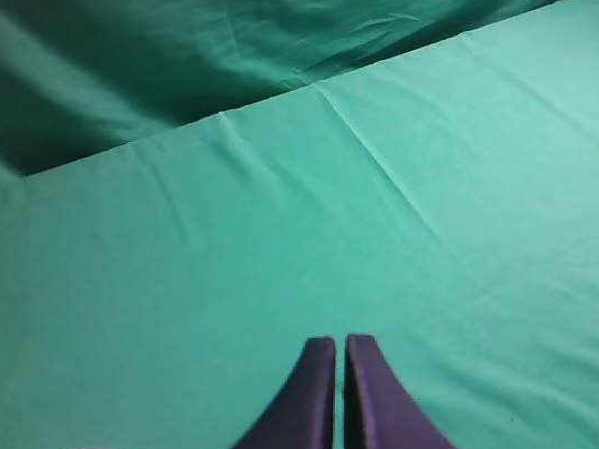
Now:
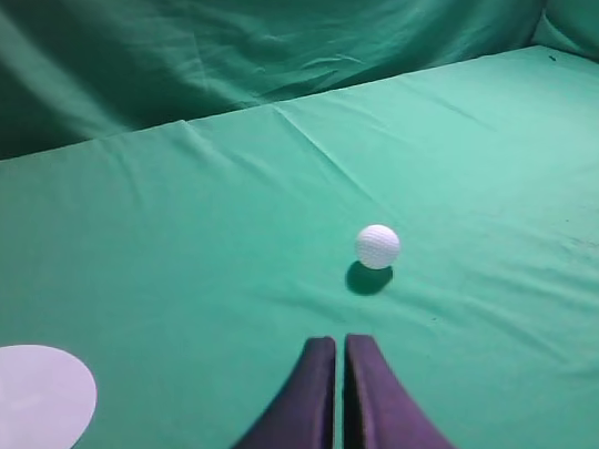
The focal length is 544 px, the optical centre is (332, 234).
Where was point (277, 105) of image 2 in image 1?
[323, 86]
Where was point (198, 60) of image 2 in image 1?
[232, 42]
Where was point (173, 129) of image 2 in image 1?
[211, 126]
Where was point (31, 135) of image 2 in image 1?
[60, 143]
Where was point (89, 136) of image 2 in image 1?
[122, 139]
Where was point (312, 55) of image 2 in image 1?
[361, 19]
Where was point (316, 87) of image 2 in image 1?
[366, 52]
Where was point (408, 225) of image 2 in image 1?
[478, 278]
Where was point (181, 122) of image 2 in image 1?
[219, 116]
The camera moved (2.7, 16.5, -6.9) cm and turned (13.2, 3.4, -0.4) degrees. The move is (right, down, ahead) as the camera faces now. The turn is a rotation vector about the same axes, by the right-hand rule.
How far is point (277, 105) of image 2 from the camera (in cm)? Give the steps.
Match in image 1: (323, 86)
Lens distortion: small
Corrected for the turn = (323, 86) rotated by (-13.2, -3.4, 0.4) degrees = (292, 214)
Parallax in y = 214 − 105 = 109 px
Pixels from centre = 214 − 234 = -20 px
Depth = (focal length × move down − pixels from centre × move ahead) / parallax = (544 × 16.5 − (-20) × (-6.9)) / 109 = (8976 − 138) / 109 = 8838 / 109 = 81.1 cm
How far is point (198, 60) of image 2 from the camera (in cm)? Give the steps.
Match in image 1: (232, 42)
Lens distortion: small
Corrected for the turn = (232, 42) rotated by (-13.2, -3.4, 0.4) degrees = (205, 172)
Parallax in y = 172 − 60 = 112 px
Pixels from centre = 172 − 234 = -62 px
Depth = (focal length × move down − pixels from centre × move ahead) / parallax = (544 × 16.5 − (-62) × (-6.9)) / 112 = (8976 − 427.8) / 112 = 8548.2 / 112 = 76.3 cm
